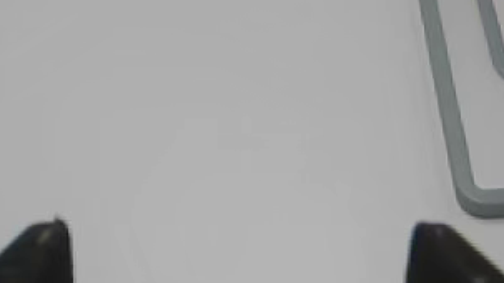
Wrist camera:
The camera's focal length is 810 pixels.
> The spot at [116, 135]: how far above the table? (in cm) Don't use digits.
Zero centimetres
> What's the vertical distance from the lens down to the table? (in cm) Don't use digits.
Thirty-three centimetres
